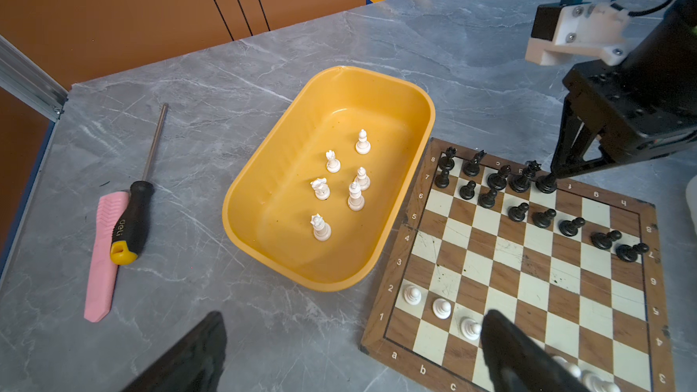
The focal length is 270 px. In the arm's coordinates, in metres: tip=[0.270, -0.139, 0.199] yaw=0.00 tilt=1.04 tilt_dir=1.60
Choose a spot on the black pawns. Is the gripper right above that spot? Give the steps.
Black pawns: at (543, 218)
Where the gripper would land: (363, 345)
Offset right in the image ≈ 0.187 m
Offset up in the image ≈ 0.100 m
Image right, in the arm's axes = (cos(yaw), sin(yaw)) = (cos(0.00), sin(0.00)) = (1.000, 0.000)
Image up, in the arm's axes = (-sin(yaw), cos(yaw)) = (0.000, 1.000)
Move = offset right * image right + offset up * image up = 0.187 * (1.000, 0.000) + 0.100 * (0.000, 1.000) = (0.187, 0.100) m
Target = tip + move = (0.270, -0.139) + (0.187, 0.100) = (0.457, -0.039) m
Distance to move = sqrt(0.187^2 + 0.100^2) = 0.212 m
Lined up (within 0.02 m)? 0.212 >= 0.02, so no
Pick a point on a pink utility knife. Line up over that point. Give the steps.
Pink utility knife: at (100, 270)
Where the gripper would land: (363, 345)
Offset right in the image ≈ -0.291 m
Offset up in the image ≈ 0.070 m
Image right, in the arm's axes = (cos(yaw), sin(yaw)) = (cos(0.00), sin(0.00)) = (1.000, 0.000)
Image up, in the arm's axes = (-sin(yaw), cos(yaw)) = (0.000, 1.000)
Move = offset right * image right + offset up * image up = -0.291 * (1.000, 0.000) + 0.070 * (0.000, 1.000) = (-0.291, 0.070) m
Target = tip + move = (0.270, -0.139) + (-0.291, 0.070) = (-0.021, -0.069) m
Distance to move = sqrt((-0.291)^2 + 0.070^2) = 0.299 m
Lined up before moving (within 0.02 m)? 0.299 >= 0.02, so no
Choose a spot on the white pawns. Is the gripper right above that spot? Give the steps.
White pawns: at (441, 308)
Where the gripper would land: (363, 345)
Offset right in the image ≈ 0.070 m
Offset up in the image ≈ 0.025 m
Image right, in the arm's axes = (cos(yaw), sin(yaw)) = (cos(0.00), sin(0.00)) = (1.000, 0.000)
Image up, in the arm's axes = (-sin(yaw), cos(yaw)) = (0.000, 1.000)
Move = offset right * image right + offset up * image up = 0.070 * (1.000, 0.000) + 0.025 * (0.000, 1.000) = (0.070, 0.025) m
Target = tip + move = (0.270, -0.139) + (0.070, 0.025) = (0.340, -0.114) m
Distance to move = sqrt(0.070^2 + 0.025^2) = 0.074 m
Lined up (within 0.02 m)? 0.074 >= 0.02, so no
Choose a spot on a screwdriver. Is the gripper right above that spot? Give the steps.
Screwdriver: at (136, 213)
Where the gripper would land: (363, 345)
Offset right in the image ≈ -0.266 m
Offset up in the image ≈ 0.129 m
Image right, in the arm's axes = (cos(yaw), sin(yaw)) = (cos(0.00), sin(0.00)) = (1.000, 0.000)
Image up, in the arm's axes = (-sin(yaw), cos(yaw)) = (0.000, 1.000)
Move = offset right * image right + offset up * image up = -0.266 * (1.000, 0.000) + 0.129 * (0.000, 1.000) = (-0.266, 0.129) m
Target = tip + move = (0.270, -0.139) + (-0.266, 0.129) = (0.004, -0.010) m
Distance to move = sqrt((-0.266)^2 + 0.129^2) = 0.296 m
Lined up (within 0.02 m)? 0.296 >= 0.02, so no
